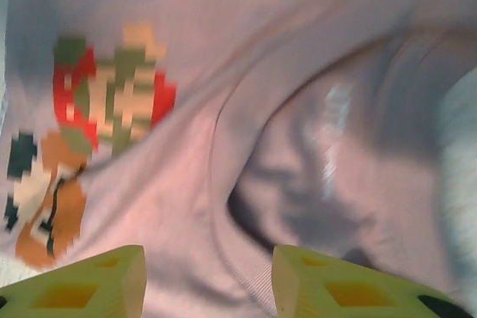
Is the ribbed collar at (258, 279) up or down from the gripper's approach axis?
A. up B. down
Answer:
B
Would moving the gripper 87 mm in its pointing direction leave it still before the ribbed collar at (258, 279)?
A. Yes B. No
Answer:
B
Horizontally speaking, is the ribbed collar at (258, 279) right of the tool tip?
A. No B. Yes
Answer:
B
